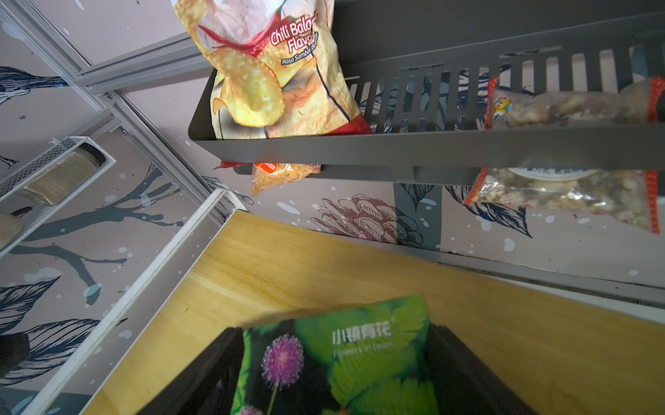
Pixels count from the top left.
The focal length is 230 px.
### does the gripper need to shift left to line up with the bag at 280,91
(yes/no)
Yes.

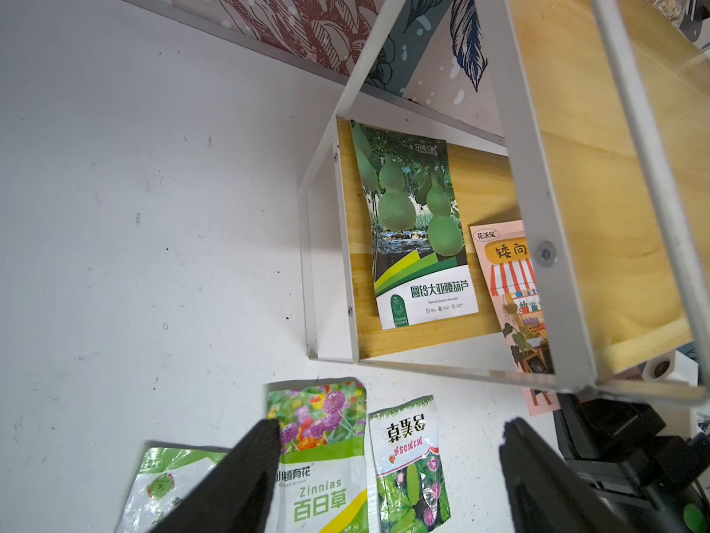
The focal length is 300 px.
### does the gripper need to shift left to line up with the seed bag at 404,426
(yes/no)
No.

